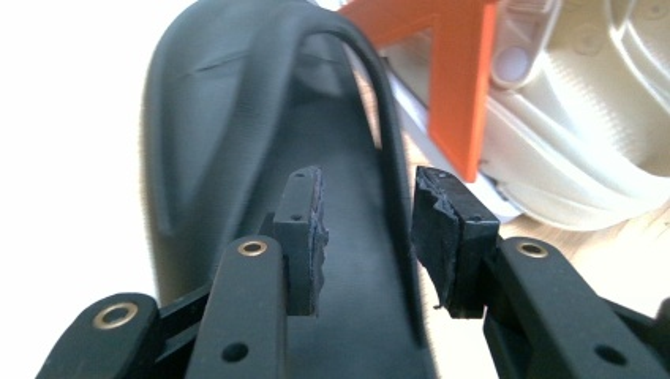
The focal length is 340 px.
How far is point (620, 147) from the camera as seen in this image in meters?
0.190

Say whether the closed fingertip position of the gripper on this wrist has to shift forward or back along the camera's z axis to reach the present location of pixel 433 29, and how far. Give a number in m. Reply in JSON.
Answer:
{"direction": "forward", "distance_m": 0.059}

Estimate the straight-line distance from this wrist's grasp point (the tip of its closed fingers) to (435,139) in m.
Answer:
0.103

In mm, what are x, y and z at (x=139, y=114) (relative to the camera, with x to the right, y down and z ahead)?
(-102, -39, 177)

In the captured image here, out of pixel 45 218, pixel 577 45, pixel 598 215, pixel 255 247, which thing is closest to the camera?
pixel 255 247

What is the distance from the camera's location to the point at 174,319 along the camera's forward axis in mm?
67

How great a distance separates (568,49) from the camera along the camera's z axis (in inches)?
8.16

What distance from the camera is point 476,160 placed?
0.187 m

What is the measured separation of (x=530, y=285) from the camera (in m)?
0.062

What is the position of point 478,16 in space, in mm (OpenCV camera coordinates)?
(63, -76, 150)

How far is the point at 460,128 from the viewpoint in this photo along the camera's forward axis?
0.594ft

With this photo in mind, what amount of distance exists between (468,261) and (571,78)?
0.190 m

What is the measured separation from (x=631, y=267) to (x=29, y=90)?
35.4cm

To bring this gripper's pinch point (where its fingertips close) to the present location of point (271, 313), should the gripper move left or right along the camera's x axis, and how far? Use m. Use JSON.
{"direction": "left", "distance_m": 0.020}

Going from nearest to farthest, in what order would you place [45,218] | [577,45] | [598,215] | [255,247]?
[255,247]
[45,218]
[598,215]
[577,45]

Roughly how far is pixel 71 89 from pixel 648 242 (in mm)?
358

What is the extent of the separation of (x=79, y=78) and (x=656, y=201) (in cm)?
29.3

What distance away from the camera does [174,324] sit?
0.220ft

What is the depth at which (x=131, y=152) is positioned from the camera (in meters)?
0.167

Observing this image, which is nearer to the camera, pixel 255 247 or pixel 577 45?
pixel 255 247

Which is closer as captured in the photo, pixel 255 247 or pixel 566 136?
pixel 255 247

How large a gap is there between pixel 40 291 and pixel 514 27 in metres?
0.231

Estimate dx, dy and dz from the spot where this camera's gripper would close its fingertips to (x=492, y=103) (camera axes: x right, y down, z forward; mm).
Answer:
(72, -47, 67)

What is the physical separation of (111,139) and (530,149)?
207mm

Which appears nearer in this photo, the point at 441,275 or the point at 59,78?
the point at 441,275

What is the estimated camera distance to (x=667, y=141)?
0.586ft

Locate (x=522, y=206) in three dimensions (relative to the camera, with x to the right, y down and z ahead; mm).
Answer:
(103, 9, 188)
